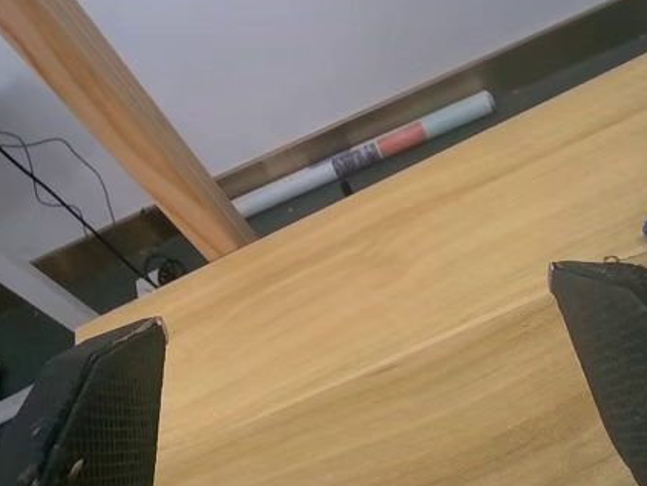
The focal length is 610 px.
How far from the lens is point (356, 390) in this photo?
284mm

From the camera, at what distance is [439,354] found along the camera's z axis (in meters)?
0.279

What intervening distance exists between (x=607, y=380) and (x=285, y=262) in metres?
0.265

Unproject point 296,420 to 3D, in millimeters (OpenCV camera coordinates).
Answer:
(-12, 85, 285)

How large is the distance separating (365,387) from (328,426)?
1.00 inches

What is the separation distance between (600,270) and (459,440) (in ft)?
0.577

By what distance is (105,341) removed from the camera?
90 mm

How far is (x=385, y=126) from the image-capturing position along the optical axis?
1.226 meters

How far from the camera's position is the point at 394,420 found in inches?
10.51

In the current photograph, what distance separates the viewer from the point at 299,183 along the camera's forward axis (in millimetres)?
1262

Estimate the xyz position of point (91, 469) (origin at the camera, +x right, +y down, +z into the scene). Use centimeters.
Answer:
(-2.8, 2.8, 7.2)

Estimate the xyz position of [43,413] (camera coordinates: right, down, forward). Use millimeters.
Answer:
(-33, 20, 71)

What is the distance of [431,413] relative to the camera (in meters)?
0.263

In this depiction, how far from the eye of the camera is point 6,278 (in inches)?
40.13

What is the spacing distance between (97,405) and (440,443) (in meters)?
0.205

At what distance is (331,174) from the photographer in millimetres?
1247
